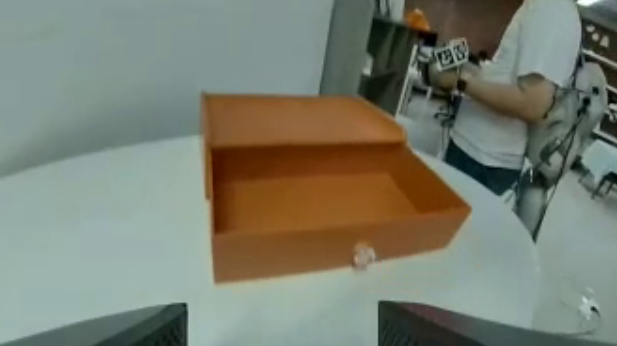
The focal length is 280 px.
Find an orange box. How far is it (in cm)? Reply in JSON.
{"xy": [320, 187], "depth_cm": 32.8}
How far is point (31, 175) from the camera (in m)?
0.277
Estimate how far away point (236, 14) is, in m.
0.526
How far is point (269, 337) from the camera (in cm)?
17.4
